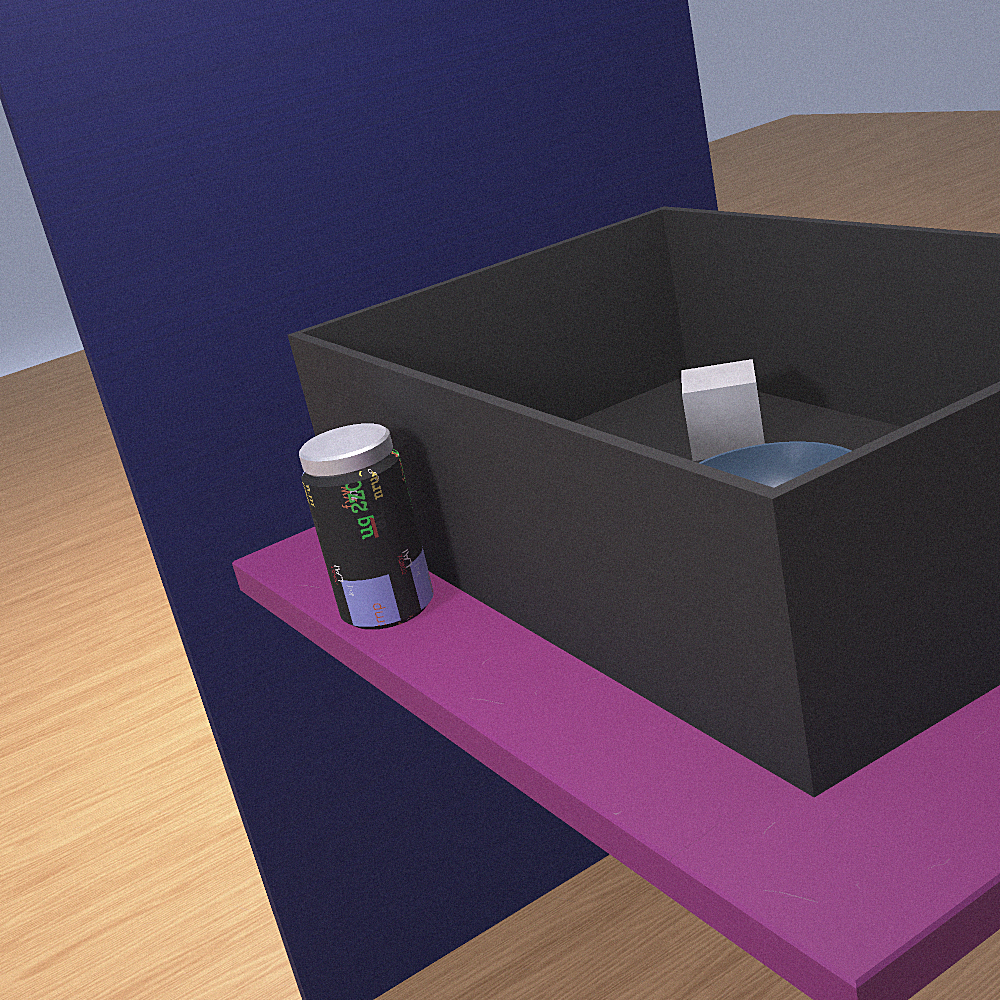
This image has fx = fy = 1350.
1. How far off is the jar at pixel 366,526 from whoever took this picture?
around 93.9 centimetres
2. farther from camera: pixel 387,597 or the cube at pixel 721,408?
the cube at pixel 721,408
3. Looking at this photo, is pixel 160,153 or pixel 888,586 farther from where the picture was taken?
pixel 160,153
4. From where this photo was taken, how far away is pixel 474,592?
around 98.7 centimetres
